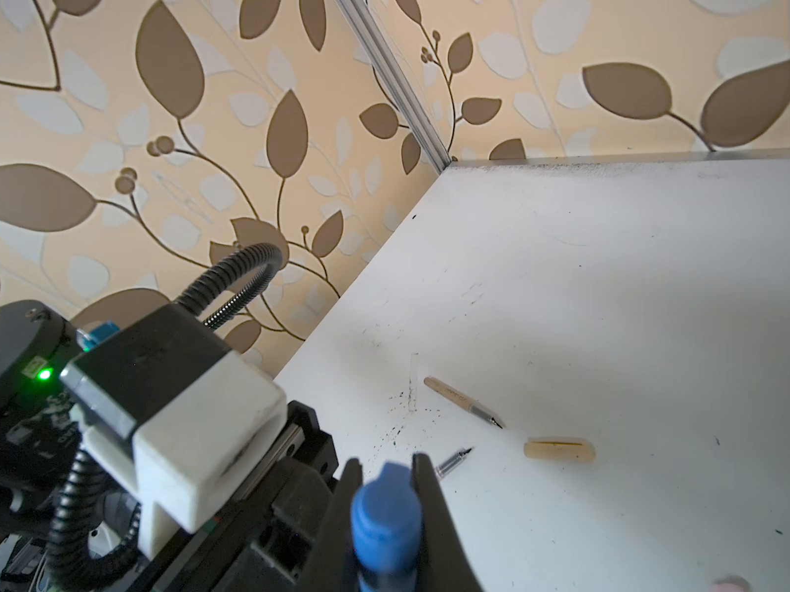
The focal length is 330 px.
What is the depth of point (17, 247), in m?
0.513
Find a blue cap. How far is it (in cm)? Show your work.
Position in the image: (383, 517)
Edges: (350, 526), (422, 526)
Span in pixels = 422 - 350 = 72 px
Physical span ≈ 1.4 cm
Distance = focal length × physical span / span in pixels = 330 × 1.4 / 72 = 6.4 cm
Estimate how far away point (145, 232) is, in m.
0.590
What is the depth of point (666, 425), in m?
0.278
